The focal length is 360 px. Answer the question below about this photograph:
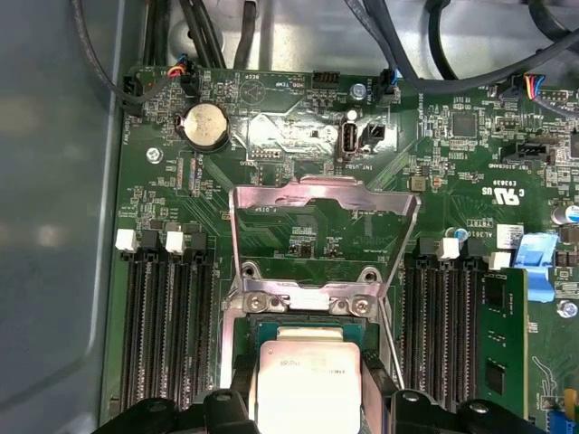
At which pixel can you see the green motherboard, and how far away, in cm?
(164, 200), 16.5 cm

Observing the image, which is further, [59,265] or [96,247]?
[96,247]

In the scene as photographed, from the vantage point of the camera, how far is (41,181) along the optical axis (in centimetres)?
11.5

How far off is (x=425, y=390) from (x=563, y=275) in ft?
0.278

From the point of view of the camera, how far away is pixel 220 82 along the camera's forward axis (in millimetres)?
171

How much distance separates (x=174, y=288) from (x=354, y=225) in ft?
0.283

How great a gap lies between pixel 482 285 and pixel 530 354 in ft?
0.141

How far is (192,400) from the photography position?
0.515ft

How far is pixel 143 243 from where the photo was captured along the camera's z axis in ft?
0.480

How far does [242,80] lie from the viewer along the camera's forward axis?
0.171 m

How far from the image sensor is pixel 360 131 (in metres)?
0.171

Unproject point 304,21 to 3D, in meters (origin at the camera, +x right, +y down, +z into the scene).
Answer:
(0.009, -0.106, 0.189)

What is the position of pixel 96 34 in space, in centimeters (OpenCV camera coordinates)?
(-7.8, -7.6, 14.5)

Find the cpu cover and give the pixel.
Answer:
(317, 192)

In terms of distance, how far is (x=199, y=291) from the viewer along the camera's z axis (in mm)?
160

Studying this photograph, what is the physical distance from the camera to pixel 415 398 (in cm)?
10.7

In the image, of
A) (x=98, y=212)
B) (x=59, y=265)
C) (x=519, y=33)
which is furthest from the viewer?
(x=519, y=33)

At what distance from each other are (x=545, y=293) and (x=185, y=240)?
16.1cm

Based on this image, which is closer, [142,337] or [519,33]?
[142,337]
